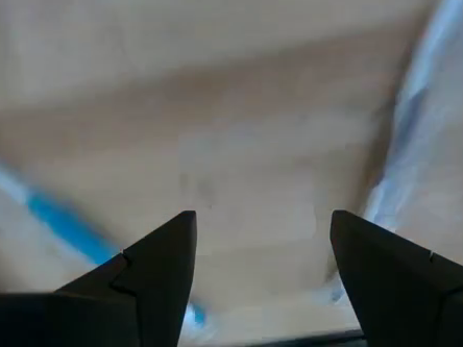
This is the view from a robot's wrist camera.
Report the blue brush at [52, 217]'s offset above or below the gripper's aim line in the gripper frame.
Down by 29 mm

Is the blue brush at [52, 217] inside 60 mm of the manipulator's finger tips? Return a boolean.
False

